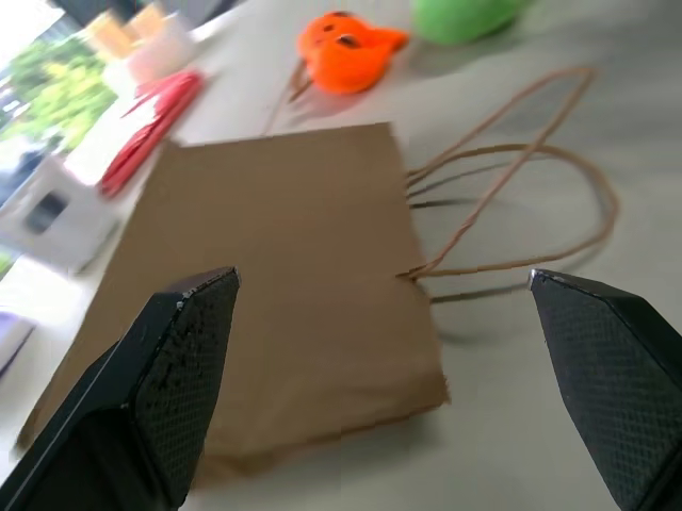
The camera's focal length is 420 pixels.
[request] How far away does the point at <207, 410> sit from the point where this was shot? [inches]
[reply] Around 3.1 inches
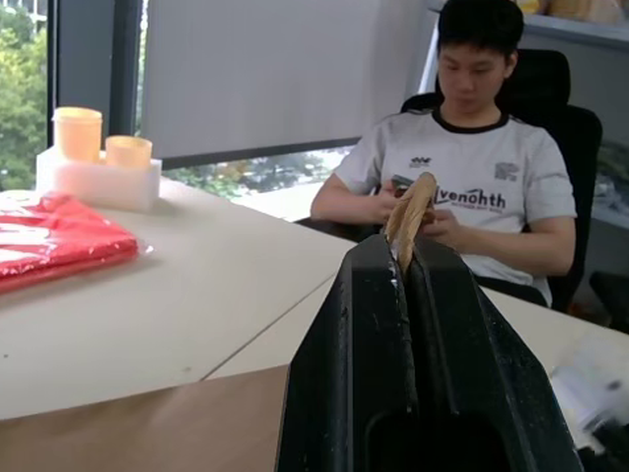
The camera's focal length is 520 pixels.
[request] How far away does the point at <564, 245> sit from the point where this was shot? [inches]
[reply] Around 40.9 inches
